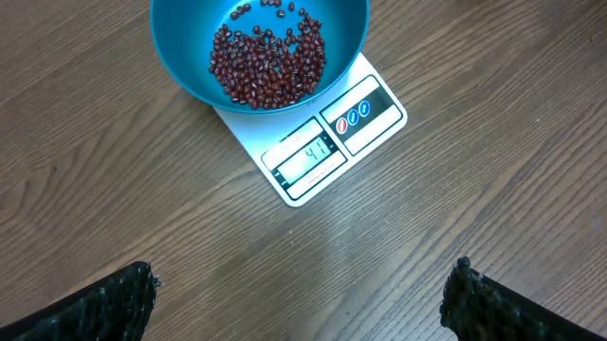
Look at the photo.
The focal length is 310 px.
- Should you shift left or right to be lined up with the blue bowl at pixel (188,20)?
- left
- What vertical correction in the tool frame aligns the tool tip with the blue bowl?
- 2.9 inches up
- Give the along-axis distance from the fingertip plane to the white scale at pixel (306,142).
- 8.4 inches
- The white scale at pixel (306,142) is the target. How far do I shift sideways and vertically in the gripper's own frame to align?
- 0.1 inches right, then 1.4 inches down
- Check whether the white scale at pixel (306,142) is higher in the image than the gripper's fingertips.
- yes
